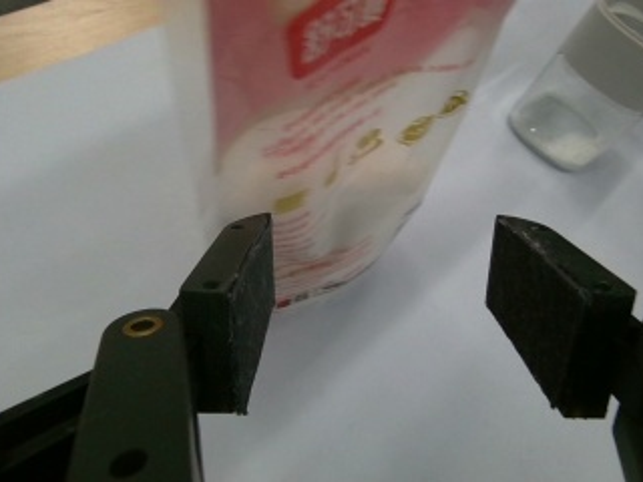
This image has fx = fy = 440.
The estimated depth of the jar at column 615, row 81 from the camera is 0.253 meters.
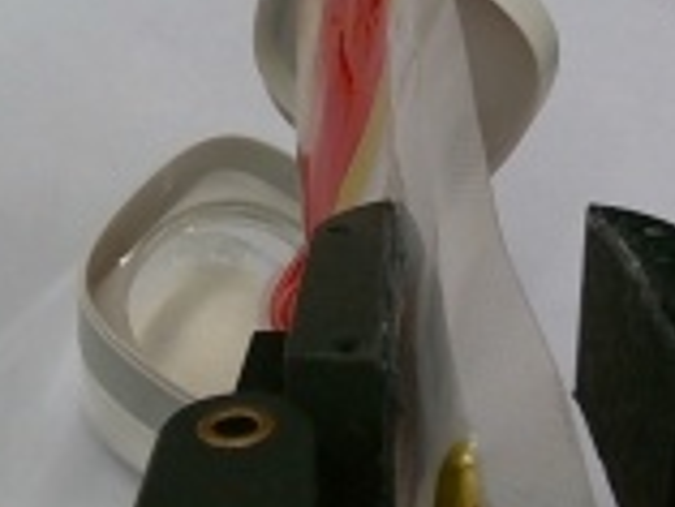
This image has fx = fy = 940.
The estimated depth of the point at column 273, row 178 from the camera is 0.267 meters.
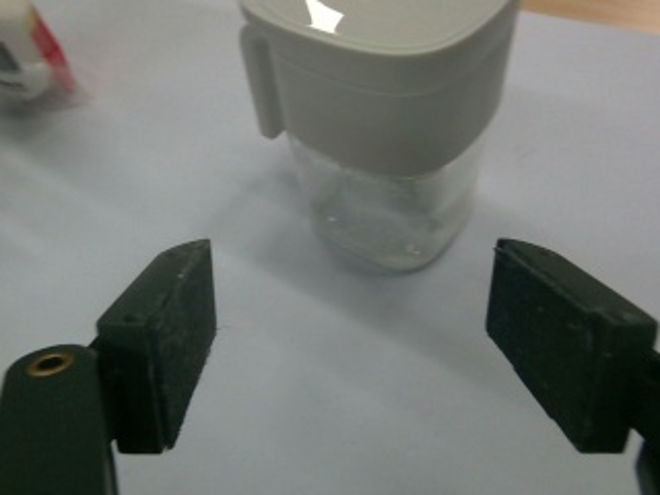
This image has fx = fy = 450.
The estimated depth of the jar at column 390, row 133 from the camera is 0.141 meters.
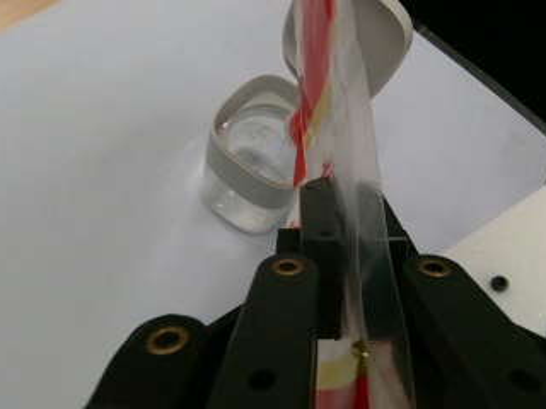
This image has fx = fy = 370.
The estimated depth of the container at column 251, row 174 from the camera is 0.220 meters.
